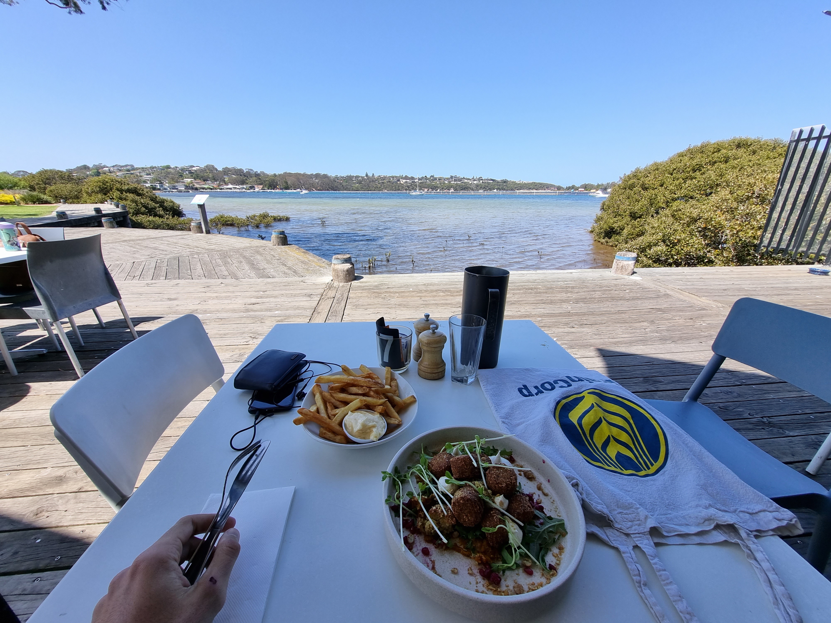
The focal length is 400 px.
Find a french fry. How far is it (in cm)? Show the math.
Location: (349, 380)
Edges: (317, 378), (383, 384)
Span in pixels = √((383 − 317)² + (384 − 378)²) = 66 px
True span ≈ 9.8 cm
Distance = focal length × true span ÷ span in pixels = 400 × 9.8 ÷ 66 = 59.4 cm
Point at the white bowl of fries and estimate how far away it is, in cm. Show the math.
Location: (357, 398)
Edges: (294, 419), (415, 395)
Span in pixels = √((415 − 294)² + (419 − 395)²) = 123 px
True span ≈ 17.4 cm
Distance = focal length × true span ÷ span in pixels = 400 × 17.4 ÷ 123 = 56.6 cm
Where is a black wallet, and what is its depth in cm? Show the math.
Location: (270, 370)
Edges: (234, 383), (305, 359)
Span in pixels = √((305 − 234)² + (383 − 359)²) = 75 px
True span ≈ 11.8 cm
Distance = focal length × true span ÷ span in pixels = 400 × 11.8 ÷ 75 = 62.9 cm
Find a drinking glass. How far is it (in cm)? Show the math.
Location: (465, 346)
Edges: (462, 384), (469, 314)
Span in pixels = √((469 − 462)² + (384 − 314)²) = 70 px
True span ≈ 11.5 cm
Distance = focal length × true span ÷ span in pixels = 400 × 11.5 ÷ 70 = 65.7 cm
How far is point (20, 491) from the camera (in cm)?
92.6
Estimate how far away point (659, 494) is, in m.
0.454
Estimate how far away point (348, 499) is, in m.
0.452
